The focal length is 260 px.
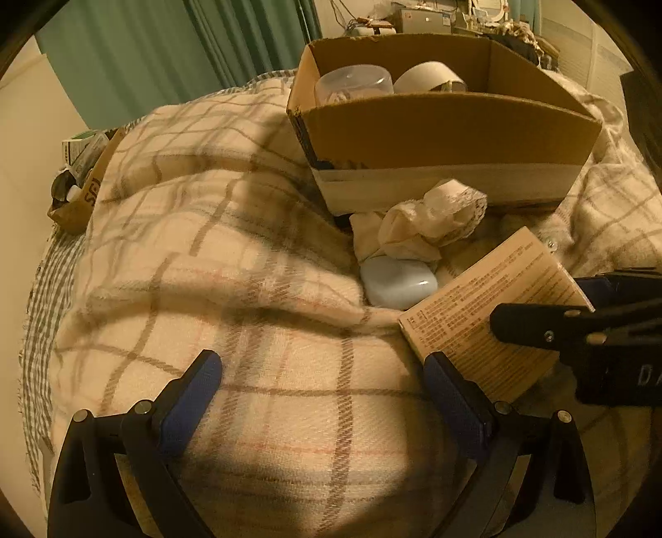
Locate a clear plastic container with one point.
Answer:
[352, 83]

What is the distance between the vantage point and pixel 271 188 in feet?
0.576

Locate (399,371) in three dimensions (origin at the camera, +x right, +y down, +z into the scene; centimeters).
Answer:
(3.7, 4.1, 11.0)

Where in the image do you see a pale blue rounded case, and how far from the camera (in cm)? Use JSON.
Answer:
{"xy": [398, 281], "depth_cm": 15.2}

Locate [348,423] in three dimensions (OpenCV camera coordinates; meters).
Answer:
(0.010, 0.052, 0.085)

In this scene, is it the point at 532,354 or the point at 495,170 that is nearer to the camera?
the point at 532,354

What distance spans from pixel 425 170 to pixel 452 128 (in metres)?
0.032

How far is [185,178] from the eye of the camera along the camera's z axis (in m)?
0.186

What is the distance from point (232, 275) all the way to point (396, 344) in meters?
0.089

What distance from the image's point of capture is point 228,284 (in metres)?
0.111

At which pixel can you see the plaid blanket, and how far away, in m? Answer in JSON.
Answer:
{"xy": [206, 270], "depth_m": 0.112}

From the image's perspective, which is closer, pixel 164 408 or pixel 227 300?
pixel 164 408

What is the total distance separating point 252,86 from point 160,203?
308 mm

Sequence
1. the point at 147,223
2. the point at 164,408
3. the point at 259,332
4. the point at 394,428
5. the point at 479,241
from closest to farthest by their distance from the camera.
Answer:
the point at 164,408
the point at 394,428
the point at 259,332
the point at 147,223
the point at 479,241

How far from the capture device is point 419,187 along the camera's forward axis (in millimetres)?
138

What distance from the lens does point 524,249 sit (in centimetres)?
11.4

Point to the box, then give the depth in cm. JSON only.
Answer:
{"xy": [447, 129], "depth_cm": 10.0}

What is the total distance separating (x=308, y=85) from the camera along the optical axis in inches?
5.71

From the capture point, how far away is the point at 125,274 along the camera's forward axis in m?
0.108

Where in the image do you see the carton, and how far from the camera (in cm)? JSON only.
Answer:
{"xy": [489, 319], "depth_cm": 11.0}

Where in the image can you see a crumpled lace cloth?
[429, 220]

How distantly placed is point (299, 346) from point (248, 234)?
0.267 ft

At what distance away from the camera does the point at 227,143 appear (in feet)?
0.618
